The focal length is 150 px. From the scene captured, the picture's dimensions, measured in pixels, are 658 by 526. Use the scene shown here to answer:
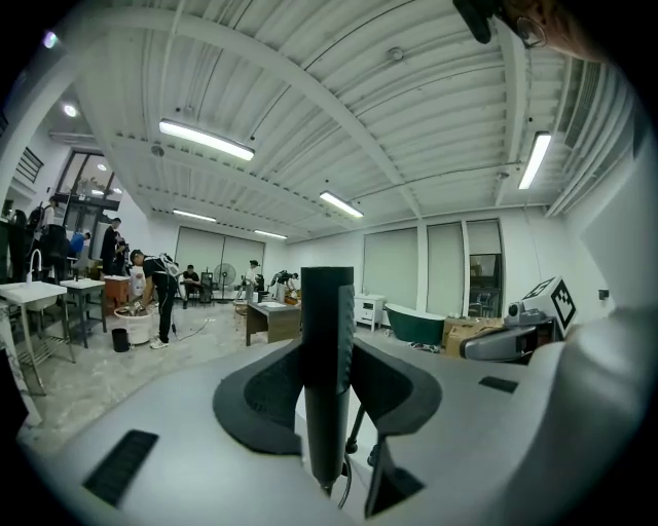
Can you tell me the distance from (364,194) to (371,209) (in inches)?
26.31

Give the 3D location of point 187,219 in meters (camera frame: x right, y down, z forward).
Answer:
(-4.534, -1.496, 4.010)

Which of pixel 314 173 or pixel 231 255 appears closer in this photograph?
pixel 314 173

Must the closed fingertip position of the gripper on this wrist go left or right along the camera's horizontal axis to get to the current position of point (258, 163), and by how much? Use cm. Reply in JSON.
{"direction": "left", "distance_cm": 108.4}

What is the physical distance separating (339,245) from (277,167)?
3.233 metres

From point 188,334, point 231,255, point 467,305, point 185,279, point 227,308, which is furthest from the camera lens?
point 231,255

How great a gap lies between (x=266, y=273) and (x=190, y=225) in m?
3.178

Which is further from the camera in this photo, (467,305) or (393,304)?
(393,304)

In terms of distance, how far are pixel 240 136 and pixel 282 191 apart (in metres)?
1.407

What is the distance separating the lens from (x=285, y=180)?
8.660ft

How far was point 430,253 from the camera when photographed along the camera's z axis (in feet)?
10.754

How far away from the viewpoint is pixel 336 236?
17.014 ft

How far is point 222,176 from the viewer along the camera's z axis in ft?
6.883

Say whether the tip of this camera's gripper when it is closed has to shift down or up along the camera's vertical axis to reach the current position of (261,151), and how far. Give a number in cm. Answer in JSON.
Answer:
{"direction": "up", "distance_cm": 171.3}

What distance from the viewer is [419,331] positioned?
2.581 metres

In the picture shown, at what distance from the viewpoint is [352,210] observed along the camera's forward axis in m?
2.963

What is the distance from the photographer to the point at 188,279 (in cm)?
353.5

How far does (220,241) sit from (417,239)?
616.5 centimetres

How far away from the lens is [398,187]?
7.510ft

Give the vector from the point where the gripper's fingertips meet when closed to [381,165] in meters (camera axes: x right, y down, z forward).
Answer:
(0.769, -1.400, 1.716)

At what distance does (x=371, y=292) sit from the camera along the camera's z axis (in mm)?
4194

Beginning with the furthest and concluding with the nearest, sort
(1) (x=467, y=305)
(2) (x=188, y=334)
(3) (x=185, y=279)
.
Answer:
(3) (x=185, y=279), (1) (x=467, y=305), (2) (x=188, y=334)

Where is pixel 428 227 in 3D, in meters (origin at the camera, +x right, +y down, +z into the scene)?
(2.545, -0.911, 3.342)

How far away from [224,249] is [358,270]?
4651mm

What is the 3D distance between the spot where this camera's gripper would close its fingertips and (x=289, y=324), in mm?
1958

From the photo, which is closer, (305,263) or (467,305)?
(467,305)

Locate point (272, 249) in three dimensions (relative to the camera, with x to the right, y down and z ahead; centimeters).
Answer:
(-192.8, -57.0, 556.2)
